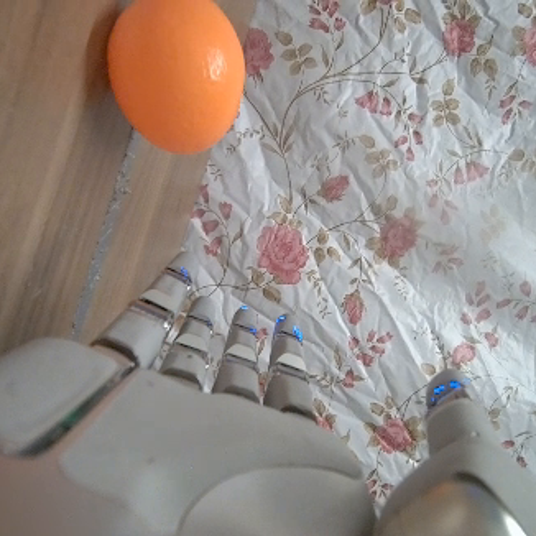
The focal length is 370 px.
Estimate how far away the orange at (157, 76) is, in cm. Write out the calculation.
True size ~ 7.0 cm
Edge pixels: (110, 76), (244, 76)
Size in the image = 244 - 110 = 134 px
Depth = focal length * true size / size in the image = 370 * 7.0 / 134 = 19.3 cm
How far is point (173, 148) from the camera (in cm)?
21.5
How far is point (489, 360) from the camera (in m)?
0.563
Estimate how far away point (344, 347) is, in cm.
53.8
